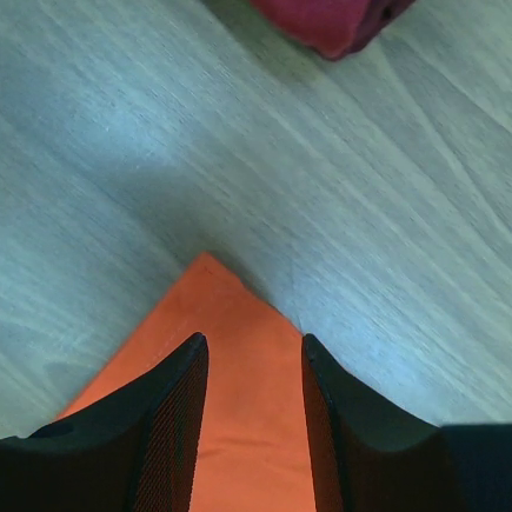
- distance from camera to the orange cloth at (253,503)? Measure in cm.
- 19.3 centimeters
